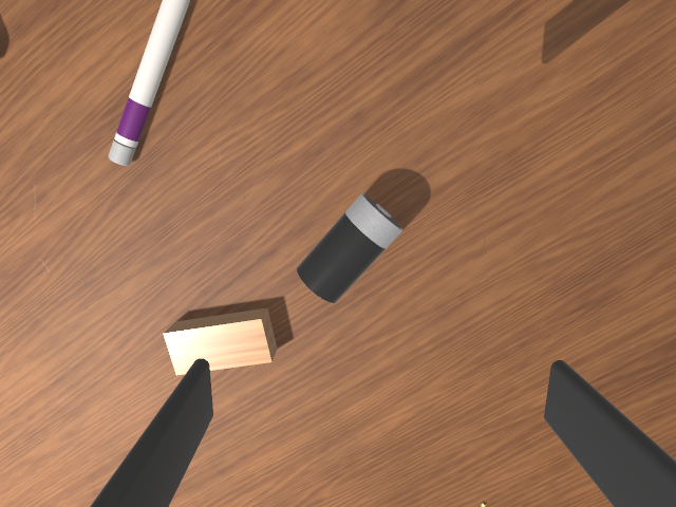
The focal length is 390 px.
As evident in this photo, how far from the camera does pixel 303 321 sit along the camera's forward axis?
272 millimetres

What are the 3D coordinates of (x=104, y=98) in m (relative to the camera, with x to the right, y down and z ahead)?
(-0.143, -0.095, 0.241)

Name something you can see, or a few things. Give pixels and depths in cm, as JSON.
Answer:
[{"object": "block", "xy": [222, 340], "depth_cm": 25.9}, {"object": "battery", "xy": [349, 249], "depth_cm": 22.4}, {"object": "marker", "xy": [148, 79], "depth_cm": 22.5}]

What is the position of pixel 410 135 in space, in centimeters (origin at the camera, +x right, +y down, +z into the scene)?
(4.4, -7.1, 23.7)

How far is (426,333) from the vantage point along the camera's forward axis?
27.0 centimetres

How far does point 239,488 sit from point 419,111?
0.309 meters

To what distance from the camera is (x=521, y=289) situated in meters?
0.258

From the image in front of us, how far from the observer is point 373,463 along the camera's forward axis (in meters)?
0.300

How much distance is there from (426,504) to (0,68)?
41.8 cm

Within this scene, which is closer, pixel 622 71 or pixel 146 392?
pixel 622 71

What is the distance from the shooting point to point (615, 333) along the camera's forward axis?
0.862 feet

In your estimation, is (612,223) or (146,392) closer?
(612,223)

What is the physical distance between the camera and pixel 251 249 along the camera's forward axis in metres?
0.261

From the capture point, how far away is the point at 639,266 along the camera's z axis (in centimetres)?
25.0

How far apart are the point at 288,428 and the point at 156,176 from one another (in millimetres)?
201

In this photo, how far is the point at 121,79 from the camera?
0.237 metres

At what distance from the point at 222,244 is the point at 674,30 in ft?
0.949

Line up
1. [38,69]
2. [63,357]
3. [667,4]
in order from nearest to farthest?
[667,4], [38,69], [63,357]
